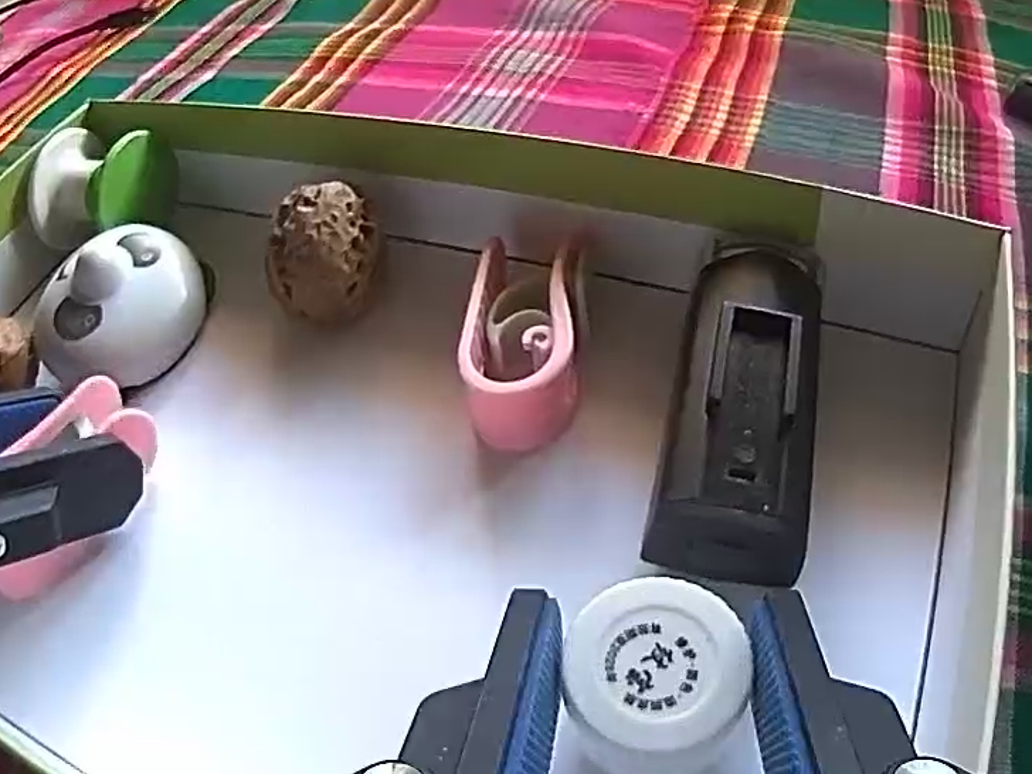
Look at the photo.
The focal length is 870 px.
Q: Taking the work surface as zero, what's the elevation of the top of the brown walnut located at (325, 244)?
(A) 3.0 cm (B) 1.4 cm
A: A
